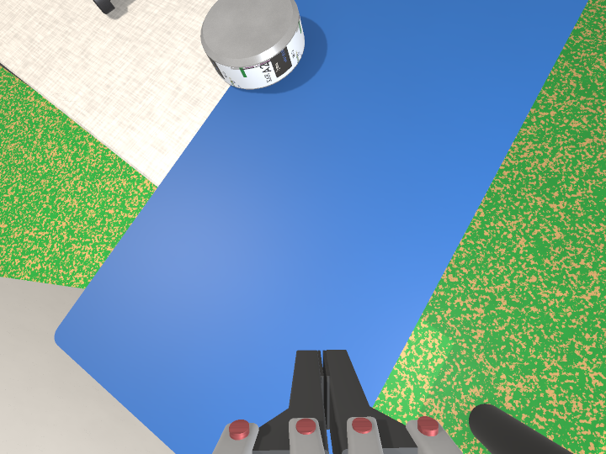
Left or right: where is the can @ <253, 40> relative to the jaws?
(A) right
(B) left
B
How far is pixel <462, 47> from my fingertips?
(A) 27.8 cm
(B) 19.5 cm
A
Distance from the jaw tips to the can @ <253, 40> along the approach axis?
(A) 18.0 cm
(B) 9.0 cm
A
